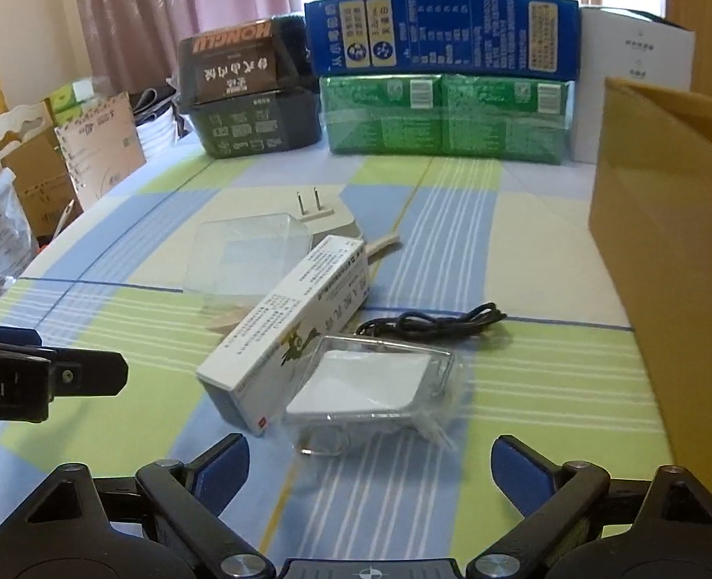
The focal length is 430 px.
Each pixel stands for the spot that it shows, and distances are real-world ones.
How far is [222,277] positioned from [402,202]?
0.173 m

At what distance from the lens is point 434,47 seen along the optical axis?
0.382 metres

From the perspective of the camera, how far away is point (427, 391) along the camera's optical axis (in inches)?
6.53

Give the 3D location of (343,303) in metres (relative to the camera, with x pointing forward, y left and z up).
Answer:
(0.250, 0.007, -0.008)

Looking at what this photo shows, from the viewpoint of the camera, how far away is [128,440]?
0.677 ft

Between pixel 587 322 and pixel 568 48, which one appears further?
pixel 568 48

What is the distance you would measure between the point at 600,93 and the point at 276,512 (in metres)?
0.462

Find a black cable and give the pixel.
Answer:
(429, 321)

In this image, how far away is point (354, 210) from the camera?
374 millimetres

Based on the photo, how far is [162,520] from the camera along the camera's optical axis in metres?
0.064

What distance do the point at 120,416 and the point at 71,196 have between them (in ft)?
3.346

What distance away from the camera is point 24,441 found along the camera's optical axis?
8.20 inches

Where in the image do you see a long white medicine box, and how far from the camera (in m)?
[284,336], 0.207 m

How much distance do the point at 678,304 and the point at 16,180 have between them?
1.388m

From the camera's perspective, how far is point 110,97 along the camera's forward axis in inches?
44.42

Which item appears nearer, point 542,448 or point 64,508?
point 64,508

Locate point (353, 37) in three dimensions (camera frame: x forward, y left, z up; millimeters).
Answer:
(398, 4, 264)

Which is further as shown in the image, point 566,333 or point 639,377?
point 566,333

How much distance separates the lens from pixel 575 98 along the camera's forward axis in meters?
0.380
